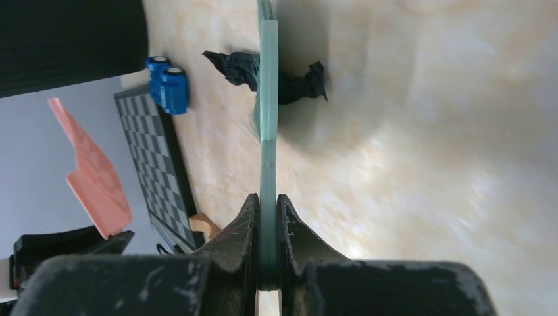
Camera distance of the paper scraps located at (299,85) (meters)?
About 0.220 meters

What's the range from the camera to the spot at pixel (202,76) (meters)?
About 0.348 meters

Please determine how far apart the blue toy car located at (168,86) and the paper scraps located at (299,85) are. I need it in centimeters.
About 21.7 centimeters

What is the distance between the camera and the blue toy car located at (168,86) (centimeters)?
About 36.4 centimeters

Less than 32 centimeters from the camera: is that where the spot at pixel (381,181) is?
Yes

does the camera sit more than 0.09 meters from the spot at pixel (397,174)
Yes

